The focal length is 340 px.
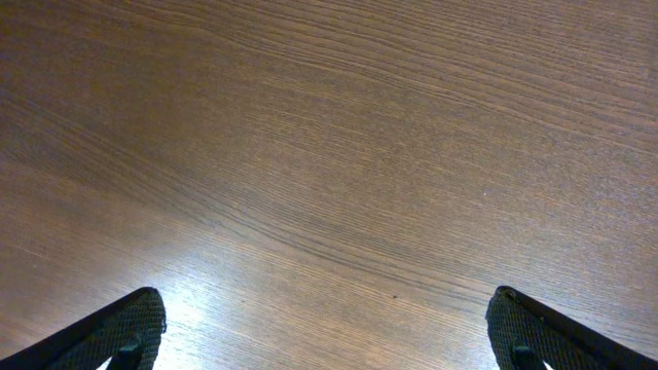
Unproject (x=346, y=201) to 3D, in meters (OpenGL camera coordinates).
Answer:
(0.015, -0.014, -0.301)

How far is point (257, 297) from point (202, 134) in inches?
6.62

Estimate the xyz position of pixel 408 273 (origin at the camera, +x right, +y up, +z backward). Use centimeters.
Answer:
(7.0, -7.9, -29.9)

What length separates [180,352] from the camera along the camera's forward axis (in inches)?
13.96

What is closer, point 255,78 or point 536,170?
point 536,170

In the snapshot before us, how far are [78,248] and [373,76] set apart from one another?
360mm

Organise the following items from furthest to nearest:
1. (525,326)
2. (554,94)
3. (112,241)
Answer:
(112,241)
(554,94)
(525,326)

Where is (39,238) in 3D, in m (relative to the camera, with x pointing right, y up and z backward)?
(-0.326, -0.059, -0.370)

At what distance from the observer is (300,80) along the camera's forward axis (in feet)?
0.969

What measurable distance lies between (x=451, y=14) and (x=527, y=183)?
15.0 cm

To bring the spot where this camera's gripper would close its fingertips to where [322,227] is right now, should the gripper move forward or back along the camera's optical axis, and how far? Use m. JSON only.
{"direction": "forward", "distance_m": 0.213}

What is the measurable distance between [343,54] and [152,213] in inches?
9.64

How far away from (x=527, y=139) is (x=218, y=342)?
34.9 cm

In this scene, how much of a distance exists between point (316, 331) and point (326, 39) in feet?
0.885

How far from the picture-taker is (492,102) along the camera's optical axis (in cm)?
26.9

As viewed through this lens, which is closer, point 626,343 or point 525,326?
point 525,326

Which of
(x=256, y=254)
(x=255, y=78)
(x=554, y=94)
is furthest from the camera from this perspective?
(x=256, y=254)

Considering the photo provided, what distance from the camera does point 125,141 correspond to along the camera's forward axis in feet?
1.099

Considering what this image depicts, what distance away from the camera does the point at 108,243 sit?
354 millimetres

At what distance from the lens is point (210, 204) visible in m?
0.326

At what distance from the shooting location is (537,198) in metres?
0.272

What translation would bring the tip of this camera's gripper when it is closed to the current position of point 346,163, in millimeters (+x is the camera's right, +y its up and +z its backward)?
(16, 53, -202)

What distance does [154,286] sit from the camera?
35.0cm

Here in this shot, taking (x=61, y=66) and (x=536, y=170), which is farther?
(x=61, y=66)

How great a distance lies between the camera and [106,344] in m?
0.072

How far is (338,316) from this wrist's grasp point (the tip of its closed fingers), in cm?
23.9

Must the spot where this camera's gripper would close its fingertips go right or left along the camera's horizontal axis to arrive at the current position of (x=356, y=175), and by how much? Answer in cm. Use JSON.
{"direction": "right", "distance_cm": 2.4}
